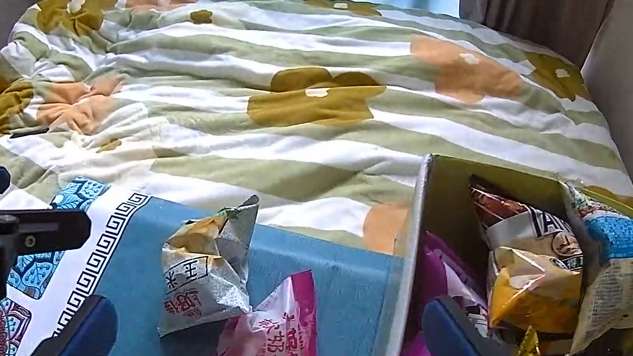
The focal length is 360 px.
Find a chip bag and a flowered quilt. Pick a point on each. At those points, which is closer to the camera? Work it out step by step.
Chip bag: at (206, 256), depth ≈ 26.5 cm
Flowered quilt: at (206, 94), depth ≈ 79.5 cm
Depths: 26.5 < 79.5
Closer: chip bag
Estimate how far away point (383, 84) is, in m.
0.751
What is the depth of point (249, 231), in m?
0.289
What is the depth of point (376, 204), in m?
0.572
